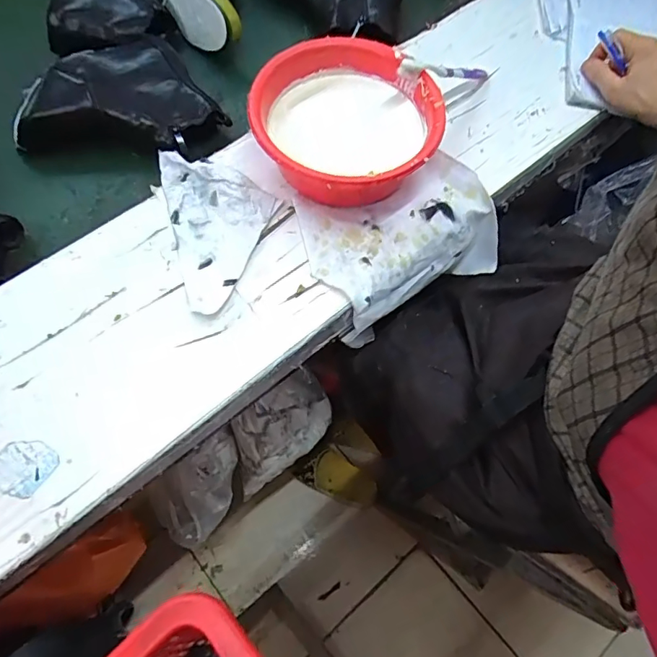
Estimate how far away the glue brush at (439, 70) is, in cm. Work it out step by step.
Edges: (401, 64), (487, 77)
Physical span across the line of sight ≈ 9.9 cm
Apparent span = √((487 − 401)² + (77 − 64)²) = 87 px
Focal length ≈ 470 px
Distance = focal length × physical span / apparent span = 470 × 9.9 / 87 = 53.5 cm
